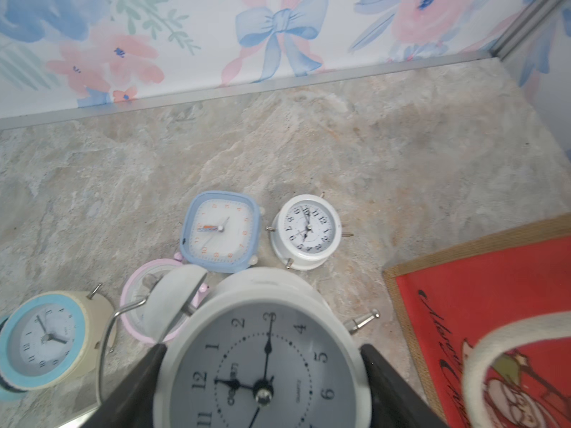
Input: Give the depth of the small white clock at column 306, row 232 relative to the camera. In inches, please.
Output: 11.8 inches.
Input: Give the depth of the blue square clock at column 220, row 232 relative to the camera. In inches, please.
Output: 11.4 inches.
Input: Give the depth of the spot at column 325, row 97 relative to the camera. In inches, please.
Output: 16.9 inches.
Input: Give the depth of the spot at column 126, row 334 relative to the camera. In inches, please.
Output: 10.5 inches.
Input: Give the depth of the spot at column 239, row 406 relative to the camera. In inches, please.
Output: 3.1 inches.
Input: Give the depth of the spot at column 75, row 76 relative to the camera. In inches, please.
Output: 13.1 inches.
